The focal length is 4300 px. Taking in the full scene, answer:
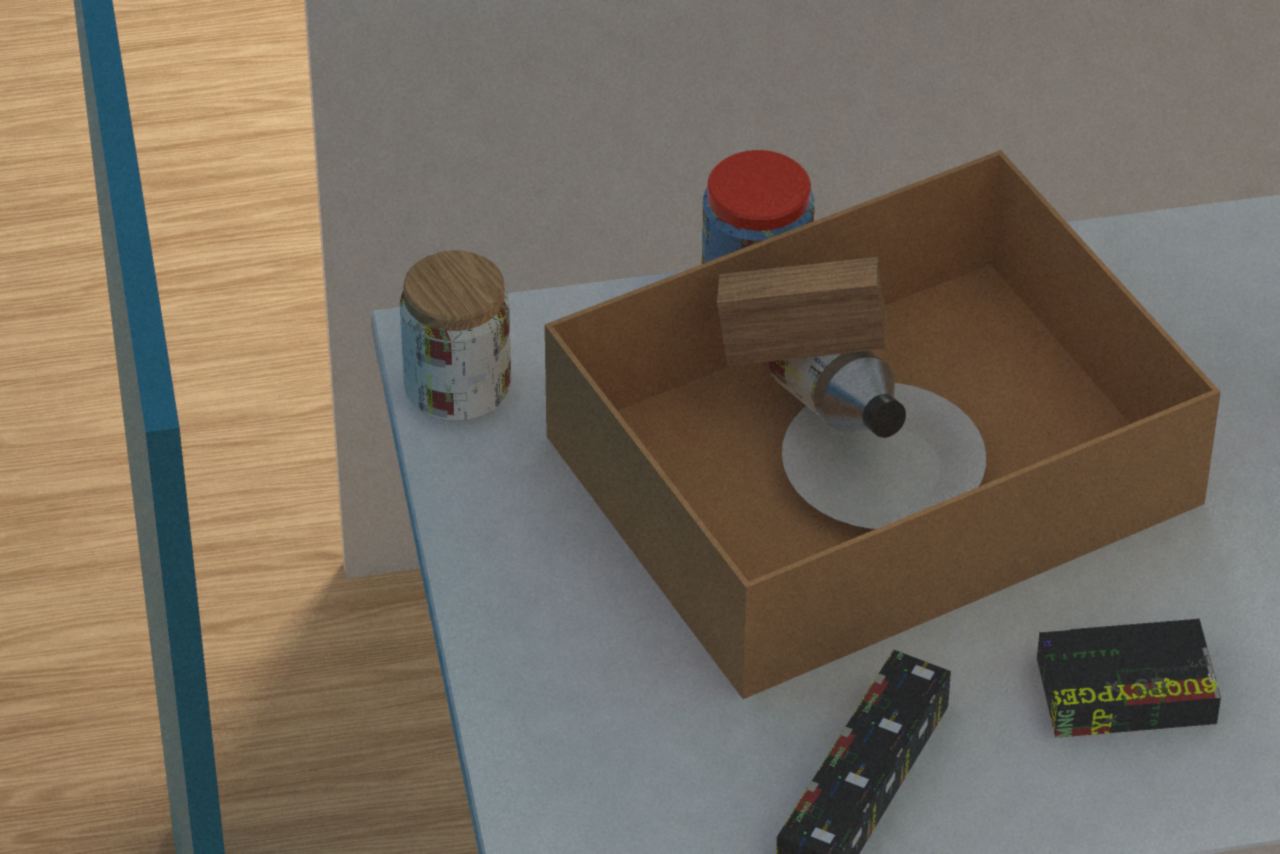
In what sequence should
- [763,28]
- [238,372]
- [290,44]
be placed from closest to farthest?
[763,28] < [238,372] < [290,44]

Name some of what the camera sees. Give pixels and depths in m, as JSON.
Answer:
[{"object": "box", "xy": [1128, 678], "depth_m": 3.067}, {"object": "block", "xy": [802, 311], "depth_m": 3.191}]

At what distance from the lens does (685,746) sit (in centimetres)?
306.2

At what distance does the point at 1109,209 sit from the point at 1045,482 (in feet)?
2.553

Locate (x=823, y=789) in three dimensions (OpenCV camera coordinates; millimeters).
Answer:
(127, 251, 2982)

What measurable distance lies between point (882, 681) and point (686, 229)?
0.801 meters

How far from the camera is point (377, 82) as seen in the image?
357.1 cm

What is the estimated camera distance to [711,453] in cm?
325.9

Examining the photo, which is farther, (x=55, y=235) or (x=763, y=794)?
(x=55, y=235)

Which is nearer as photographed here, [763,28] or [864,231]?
[864,231]

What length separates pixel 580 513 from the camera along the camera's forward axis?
3220 mm

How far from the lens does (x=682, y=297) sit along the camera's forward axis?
324.2cm

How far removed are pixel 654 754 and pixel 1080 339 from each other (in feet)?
1.677

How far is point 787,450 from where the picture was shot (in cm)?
323.8

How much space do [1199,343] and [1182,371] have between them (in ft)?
0.581

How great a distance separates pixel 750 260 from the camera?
10.674 ft

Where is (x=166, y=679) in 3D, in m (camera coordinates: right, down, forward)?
(-0.325, 0.174, 2.955)

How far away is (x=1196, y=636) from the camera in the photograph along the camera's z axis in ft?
10.154
